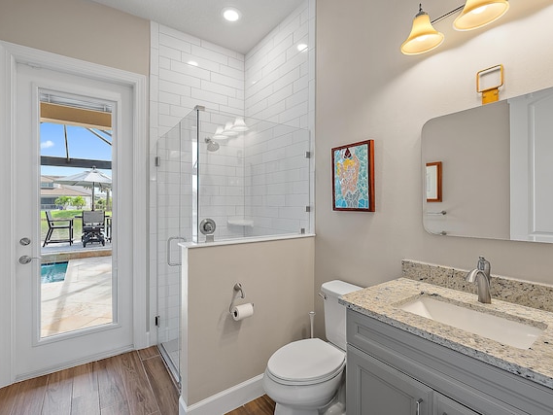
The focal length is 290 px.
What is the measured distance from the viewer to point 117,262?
96.9 inches

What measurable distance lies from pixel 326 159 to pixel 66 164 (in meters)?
2.07

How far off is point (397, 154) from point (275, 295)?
124 cm

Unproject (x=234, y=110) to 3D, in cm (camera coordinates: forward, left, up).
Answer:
(304, 44, 103)

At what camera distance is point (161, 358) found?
238cm

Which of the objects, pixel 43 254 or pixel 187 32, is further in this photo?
pixel 187 32

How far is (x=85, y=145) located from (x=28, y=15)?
3.08ft

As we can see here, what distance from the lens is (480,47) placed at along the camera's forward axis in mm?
1312

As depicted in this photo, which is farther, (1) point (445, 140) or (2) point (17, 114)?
(2) point (17, 114)

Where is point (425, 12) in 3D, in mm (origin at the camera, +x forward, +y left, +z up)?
(1477, -769, 1010)

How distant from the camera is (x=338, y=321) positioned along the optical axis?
178cm

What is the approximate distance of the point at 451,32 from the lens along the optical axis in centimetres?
141

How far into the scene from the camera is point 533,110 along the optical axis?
3.81ft

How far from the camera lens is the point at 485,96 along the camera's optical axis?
129cm

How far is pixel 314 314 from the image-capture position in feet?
6.99

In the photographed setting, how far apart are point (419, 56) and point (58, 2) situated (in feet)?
8.52

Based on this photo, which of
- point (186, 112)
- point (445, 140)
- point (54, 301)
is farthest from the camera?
point (186, 112)

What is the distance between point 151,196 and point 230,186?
95cm

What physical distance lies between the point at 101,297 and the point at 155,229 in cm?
71

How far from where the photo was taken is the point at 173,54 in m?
2.64

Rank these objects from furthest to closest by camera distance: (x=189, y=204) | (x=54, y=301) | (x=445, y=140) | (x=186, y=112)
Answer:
(x=186, y=112), (x=54, y=301), (x=189, y=204), (x=445, y=140)

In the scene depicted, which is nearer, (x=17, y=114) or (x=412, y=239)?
(x=412, y=239)

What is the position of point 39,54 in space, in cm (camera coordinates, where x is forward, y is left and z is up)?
(207, 171, 110)
